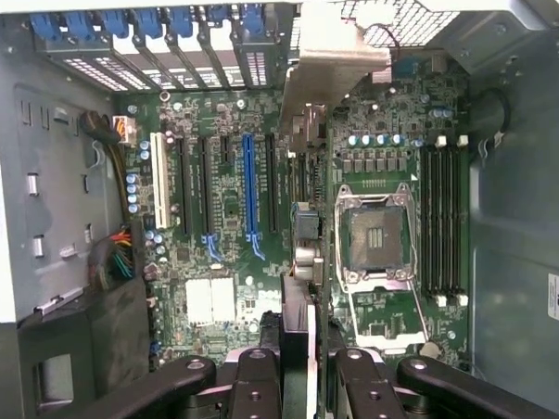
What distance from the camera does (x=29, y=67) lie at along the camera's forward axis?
223mm

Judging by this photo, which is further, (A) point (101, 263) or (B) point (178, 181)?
(B) point (178, 181)

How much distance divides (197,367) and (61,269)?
196mm

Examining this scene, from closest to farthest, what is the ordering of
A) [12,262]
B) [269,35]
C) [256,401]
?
1. [256,401]
2. [12,262]
3. [269,35]

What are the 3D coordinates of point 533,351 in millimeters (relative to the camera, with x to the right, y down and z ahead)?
(185, 104, 261)

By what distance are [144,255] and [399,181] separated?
0.249 metres

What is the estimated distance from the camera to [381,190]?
0.344 m

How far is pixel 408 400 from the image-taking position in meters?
0.094

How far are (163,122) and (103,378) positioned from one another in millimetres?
217

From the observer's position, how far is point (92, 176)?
0.294 metres

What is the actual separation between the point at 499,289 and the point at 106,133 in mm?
346

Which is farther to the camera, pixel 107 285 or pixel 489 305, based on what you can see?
pixel 489 305

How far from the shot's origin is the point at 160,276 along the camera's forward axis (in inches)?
13.63

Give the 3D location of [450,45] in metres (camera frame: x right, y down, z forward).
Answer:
(0.132, -0.127, 0.281)

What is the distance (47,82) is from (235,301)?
0.231 m

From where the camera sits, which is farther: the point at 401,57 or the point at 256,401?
the point at 401,57

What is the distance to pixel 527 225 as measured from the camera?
0.265m

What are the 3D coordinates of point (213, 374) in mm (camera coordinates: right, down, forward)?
(-18, 44, 97)

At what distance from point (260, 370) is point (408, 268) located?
0.927 ft

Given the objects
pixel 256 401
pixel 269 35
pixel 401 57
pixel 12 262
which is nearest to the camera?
pixel 256 401

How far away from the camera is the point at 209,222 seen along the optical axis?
1.115 ft

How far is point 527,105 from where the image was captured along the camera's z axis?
26.0 centimetres

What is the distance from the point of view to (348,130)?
34.1cm
